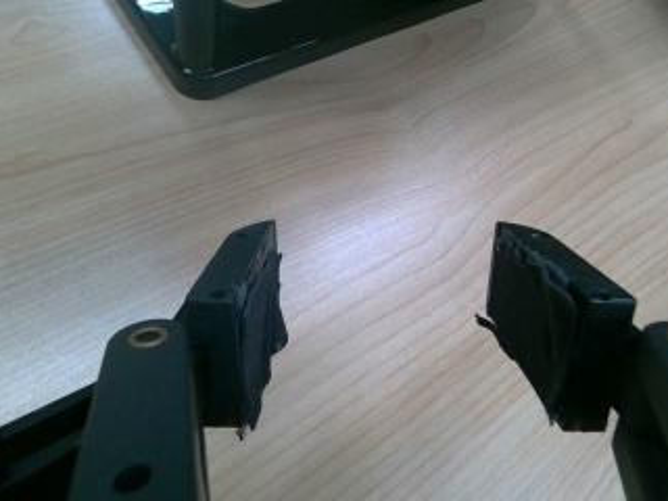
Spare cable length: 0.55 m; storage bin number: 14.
Check which of the spot at <107, 191> and the spot at <451, 195> is farther from the camera. Answer: The spot at <451, 195>.
How far from the camera would you say the spot at <243, 49> is (centimeters)? Answer: About 19.6 cm.
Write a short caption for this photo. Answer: Open robot gripper above a light wood surface
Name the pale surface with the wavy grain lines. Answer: A wooden tabletop
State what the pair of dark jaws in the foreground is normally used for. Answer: They are used for gripping and picking up objects.
For the log: distance between the spot at <491, 389> and the spot at <243, 49> (centimeters)? Answer: About 17.6 cm.
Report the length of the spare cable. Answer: The spare cable is 0.55 m long.
